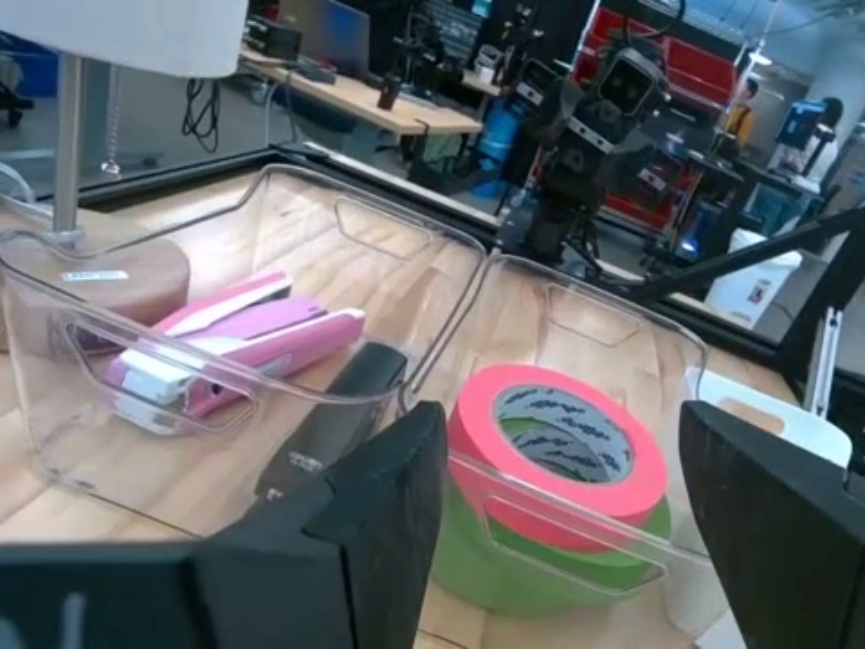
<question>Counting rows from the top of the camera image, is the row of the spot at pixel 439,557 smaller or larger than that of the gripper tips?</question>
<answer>Larger</answer>
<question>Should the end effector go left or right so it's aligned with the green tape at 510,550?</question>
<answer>Left</answer>
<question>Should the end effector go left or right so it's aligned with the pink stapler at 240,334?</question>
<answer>Left</answer>
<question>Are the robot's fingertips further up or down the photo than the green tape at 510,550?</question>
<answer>Up</answer>
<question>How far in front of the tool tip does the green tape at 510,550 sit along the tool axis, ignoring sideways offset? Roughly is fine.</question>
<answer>Approx. 13 centimeters</answer>
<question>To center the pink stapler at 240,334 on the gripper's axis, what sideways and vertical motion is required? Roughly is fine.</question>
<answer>Left by 19 centimeters / down by 7 centimeters</answer>
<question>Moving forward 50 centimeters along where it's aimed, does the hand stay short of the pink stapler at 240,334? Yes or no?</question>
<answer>No</answer>
